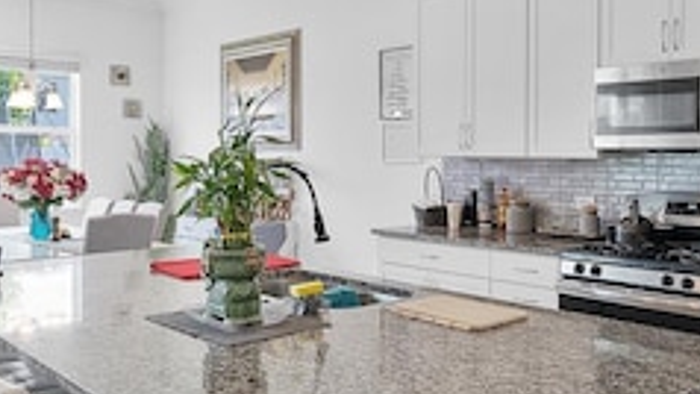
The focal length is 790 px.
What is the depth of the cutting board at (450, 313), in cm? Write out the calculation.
Edge pixels: (396, 302), (519, 323)
Physical span ≈ 32.6 cm
Span in pixels = √((519 - 396)² + (323 - 302)²) = 125 px
Distance = focal length · physical span / span in pixels = 790 · 32.6 / 125 = 206.0 cm
